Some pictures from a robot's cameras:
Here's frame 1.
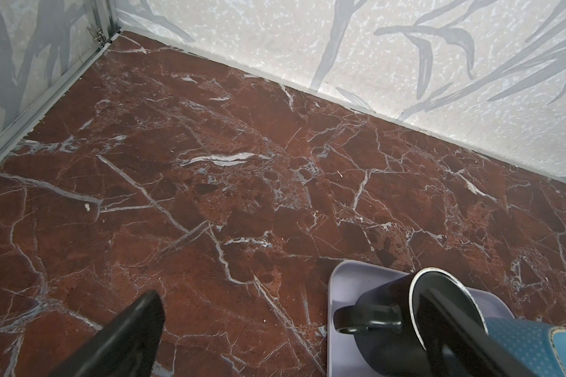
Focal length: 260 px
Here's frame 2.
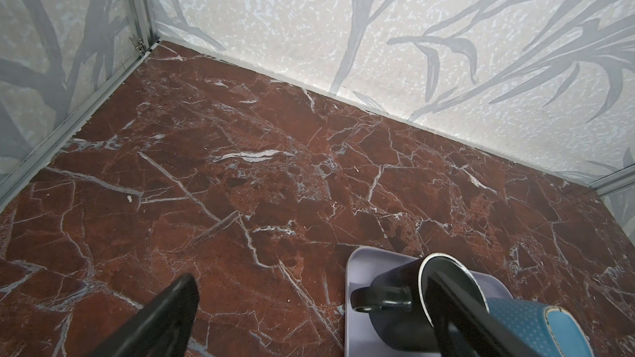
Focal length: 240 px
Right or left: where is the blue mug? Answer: Right.
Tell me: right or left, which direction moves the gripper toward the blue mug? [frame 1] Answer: Right.
